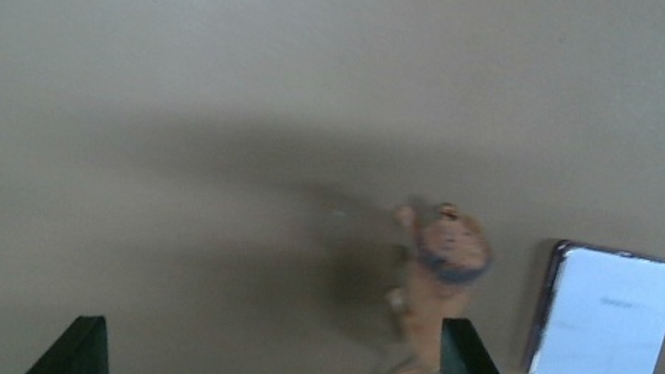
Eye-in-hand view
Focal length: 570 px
Lining my fingers up with the phone at pixel (601, 323) takes a sideways move of 0.19 m to the right.
The distance from the fingertips to the tan plush toy at pixel (450, 256) is 0.12 m.
The camera is separated from the phone at pixel (601, 323) by 0.34 m.
